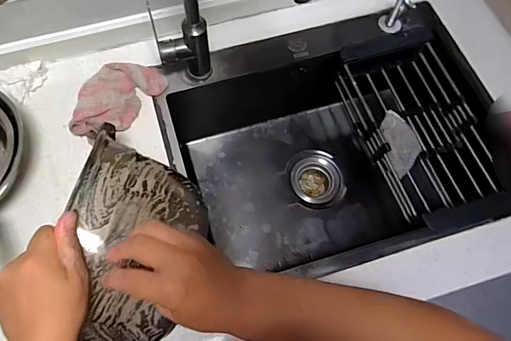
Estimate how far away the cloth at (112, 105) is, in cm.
68.8
